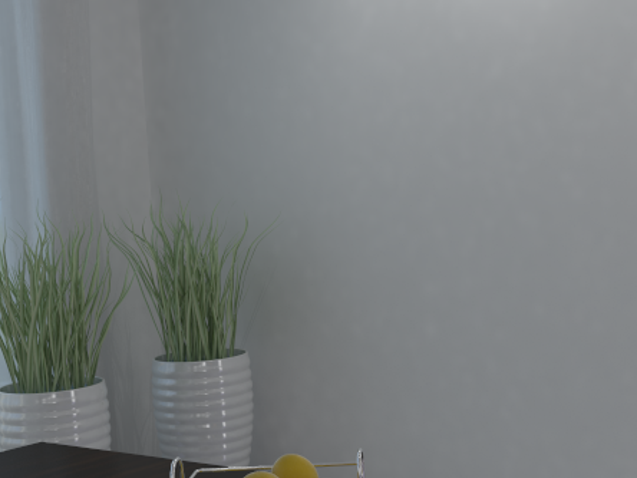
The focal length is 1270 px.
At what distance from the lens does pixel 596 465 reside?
4.35 metres

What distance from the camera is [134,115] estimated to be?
5.60 meters

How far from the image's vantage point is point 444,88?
461 cm

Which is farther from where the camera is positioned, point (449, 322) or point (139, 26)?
point (139, 26)

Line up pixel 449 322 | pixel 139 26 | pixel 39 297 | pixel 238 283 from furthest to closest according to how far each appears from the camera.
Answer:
pixel 139 26 > pixel 238 283 > pixel 449 322 > pixel 39 297

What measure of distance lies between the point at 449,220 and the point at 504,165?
31cm

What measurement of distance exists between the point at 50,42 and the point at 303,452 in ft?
6.45

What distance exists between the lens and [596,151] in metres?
4.24

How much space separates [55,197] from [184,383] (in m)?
0.97

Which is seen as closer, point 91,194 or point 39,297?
point 39,297

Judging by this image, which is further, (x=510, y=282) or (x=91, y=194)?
(x=91, y=194)

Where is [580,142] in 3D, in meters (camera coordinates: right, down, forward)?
(0.88, -0.32, 4.28)

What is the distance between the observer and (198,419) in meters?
4.89

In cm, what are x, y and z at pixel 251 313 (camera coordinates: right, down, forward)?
(-28, 31, 533)

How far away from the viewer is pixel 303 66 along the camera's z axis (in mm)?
5035

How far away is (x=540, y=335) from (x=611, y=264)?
38 cm

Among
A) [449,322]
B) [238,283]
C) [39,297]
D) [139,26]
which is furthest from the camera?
[139,26]

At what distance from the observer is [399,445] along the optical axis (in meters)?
4.88

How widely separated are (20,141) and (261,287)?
1141 mm

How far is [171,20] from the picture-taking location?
550cm

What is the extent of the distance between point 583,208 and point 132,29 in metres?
2.31

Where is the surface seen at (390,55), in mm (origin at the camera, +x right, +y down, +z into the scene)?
(273, -690, 4754)

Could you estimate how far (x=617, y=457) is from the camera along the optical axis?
4295 millimetres
